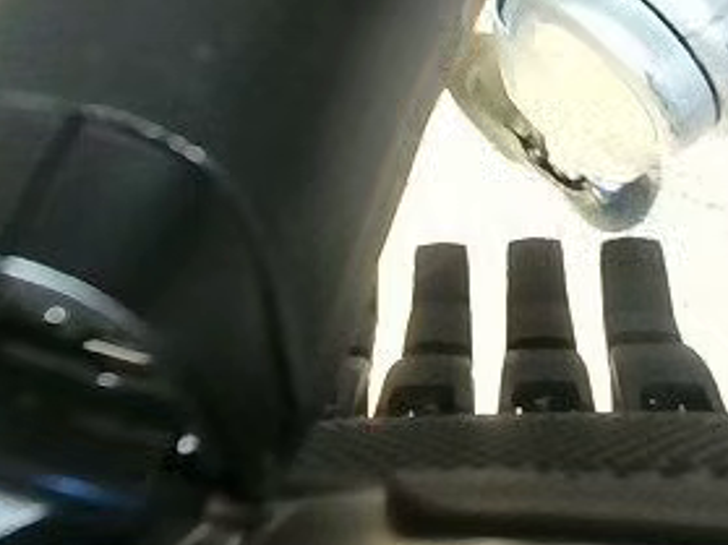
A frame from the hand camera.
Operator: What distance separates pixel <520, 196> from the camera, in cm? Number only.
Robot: 61.8
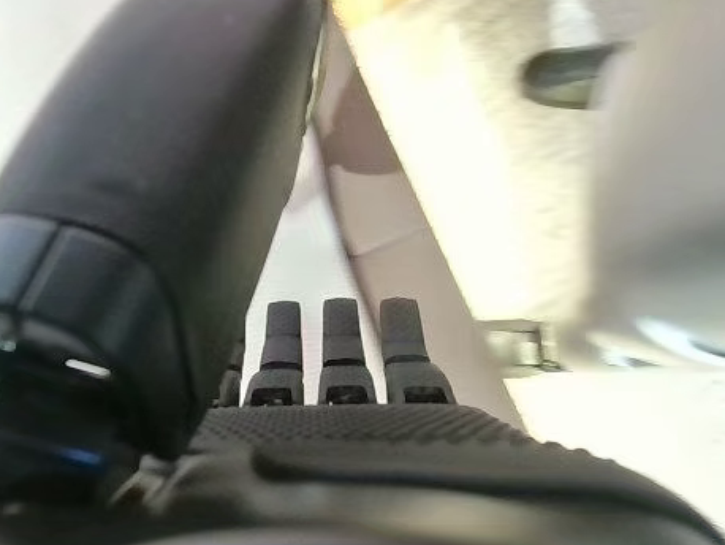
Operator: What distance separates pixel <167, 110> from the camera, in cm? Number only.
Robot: 5.6
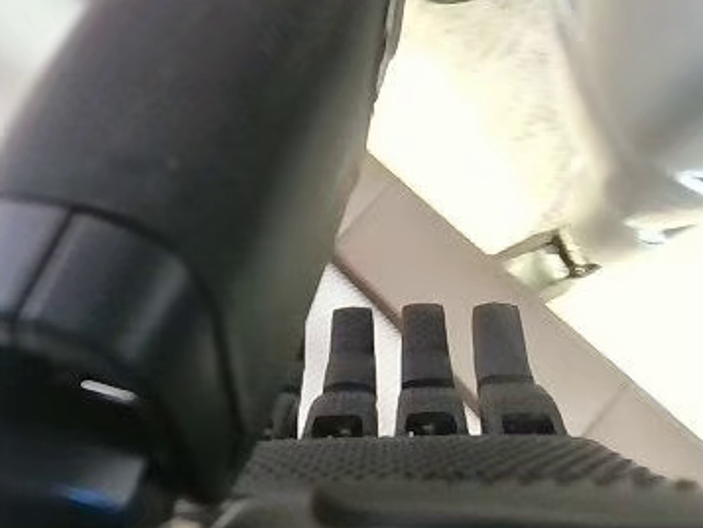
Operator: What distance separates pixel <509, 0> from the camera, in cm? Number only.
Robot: 65.7
